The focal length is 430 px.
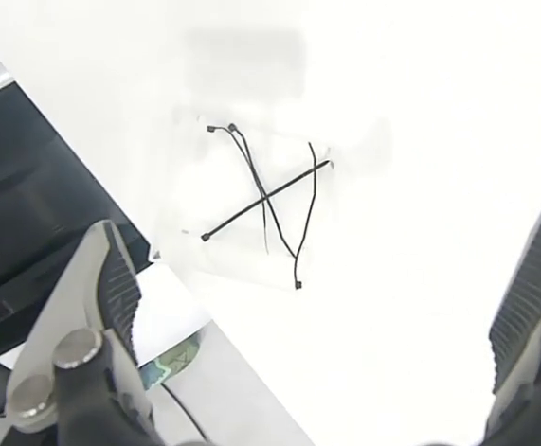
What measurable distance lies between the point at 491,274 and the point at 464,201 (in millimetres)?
59

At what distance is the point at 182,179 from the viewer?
0.282 meters

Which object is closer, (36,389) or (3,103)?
(36,389)

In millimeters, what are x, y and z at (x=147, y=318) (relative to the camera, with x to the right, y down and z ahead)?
(-186, 146, 704)

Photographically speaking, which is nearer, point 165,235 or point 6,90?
point 165,235

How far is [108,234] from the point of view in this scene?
0.380ft

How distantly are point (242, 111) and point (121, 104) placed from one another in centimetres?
7.5

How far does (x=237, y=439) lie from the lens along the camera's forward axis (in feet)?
4.022

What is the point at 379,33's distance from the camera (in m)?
0.238

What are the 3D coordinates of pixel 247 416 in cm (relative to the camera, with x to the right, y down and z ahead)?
(-5.0, 51.5, 119.7)

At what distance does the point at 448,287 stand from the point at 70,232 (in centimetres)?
59.6

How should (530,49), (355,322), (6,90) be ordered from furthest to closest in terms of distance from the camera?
(6,90), (355,322), (530,49)

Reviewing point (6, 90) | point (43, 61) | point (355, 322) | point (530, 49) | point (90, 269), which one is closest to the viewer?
point (90, 269)

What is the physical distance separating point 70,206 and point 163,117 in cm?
48.2

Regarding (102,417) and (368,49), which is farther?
(368,49)

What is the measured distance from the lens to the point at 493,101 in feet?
0.799

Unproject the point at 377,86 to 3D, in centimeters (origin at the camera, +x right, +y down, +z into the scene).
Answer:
(6.7, -8.5, 24.9)

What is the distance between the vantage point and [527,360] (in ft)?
0.246

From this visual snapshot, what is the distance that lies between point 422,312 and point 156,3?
0.265 m

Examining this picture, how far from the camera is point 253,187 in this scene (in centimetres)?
27.9

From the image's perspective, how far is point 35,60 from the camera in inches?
10.46

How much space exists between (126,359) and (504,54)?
25.7 centimetres

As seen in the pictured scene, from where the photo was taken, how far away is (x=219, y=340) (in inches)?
44.52
